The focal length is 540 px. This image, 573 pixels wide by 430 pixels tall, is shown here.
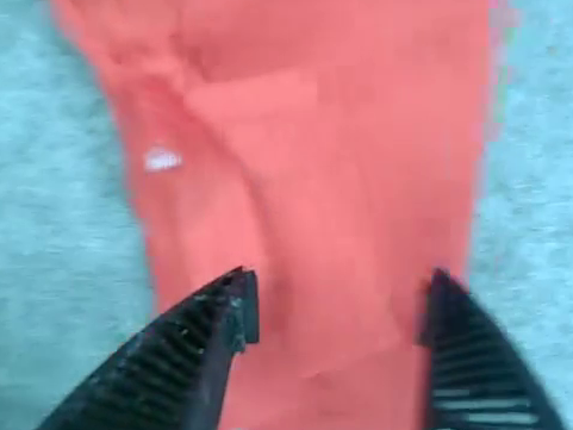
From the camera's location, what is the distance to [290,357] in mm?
230

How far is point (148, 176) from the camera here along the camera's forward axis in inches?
7.31

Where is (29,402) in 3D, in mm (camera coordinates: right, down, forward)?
(-109, 79, 231)

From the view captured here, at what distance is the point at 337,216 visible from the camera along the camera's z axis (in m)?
0.200

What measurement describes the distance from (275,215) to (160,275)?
0.050 metres

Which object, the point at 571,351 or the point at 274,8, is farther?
the point at 571,351

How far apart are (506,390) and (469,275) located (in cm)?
13.7

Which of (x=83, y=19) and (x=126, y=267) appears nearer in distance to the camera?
(x=83, y=19)

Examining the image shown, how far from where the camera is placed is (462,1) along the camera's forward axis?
17.4 centimetres

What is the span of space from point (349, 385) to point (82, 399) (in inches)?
6.72

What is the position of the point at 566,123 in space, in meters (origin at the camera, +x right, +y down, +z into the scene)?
(0.102, -0.033, 0.196)

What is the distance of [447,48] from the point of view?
7.05 inches

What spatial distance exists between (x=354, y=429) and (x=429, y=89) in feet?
0.529

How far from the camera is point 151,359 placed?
0.099 metres

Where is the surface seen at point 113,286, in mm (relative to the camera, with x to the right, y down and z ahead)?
(-67, 28, 210)

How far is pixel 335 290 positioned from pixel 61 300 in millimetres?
107

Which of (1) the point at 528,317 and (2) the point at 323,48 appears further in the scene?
(1) the point at 528,317

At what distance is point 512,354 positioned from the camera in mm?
99

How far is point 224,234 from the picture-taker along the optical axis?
0.199m

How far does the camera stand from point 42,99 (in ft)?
0.577

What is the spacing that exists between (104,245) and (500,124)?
0.151 meters
